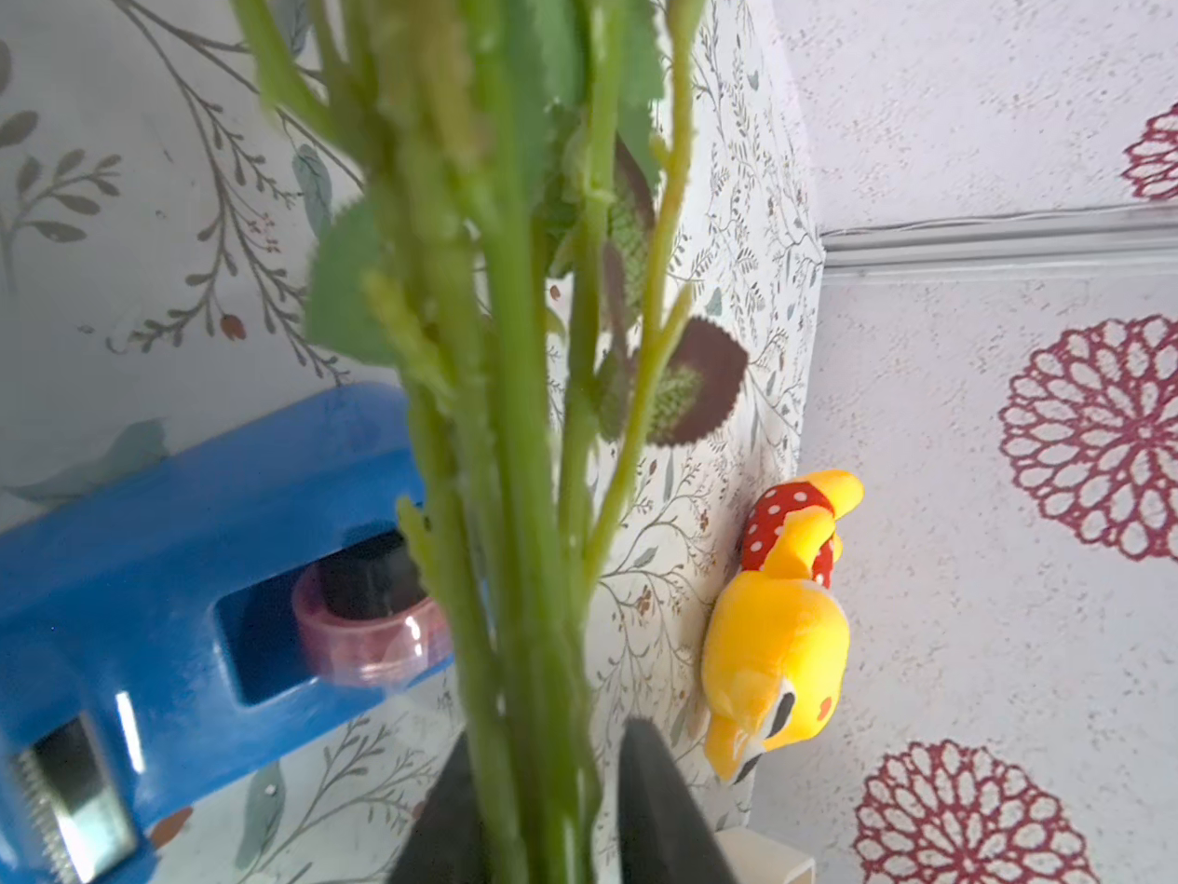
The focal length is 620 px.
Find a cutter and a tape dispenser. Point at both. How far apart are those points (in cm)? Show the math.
Cutter: at (72, 805), depth ≈ 8.8 cm
Tape dispenser: at (139, 609), depth ≈ 10.2 cm
Gap across the image ≈ 2.2 cm
Depth gap = 10.2 - 8.8 = 1.4 cm
Total distance = √(gap across the image² + depth gap²) = √(2.2² + 1.4²) = 2.6 cm
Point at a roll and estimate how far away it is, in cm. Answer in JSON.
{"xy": [366, 633], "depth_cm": 11.9}
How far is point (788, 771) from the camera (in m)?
0.58
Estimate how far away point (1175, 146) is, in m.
0.48
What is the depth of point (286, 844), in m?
0.16
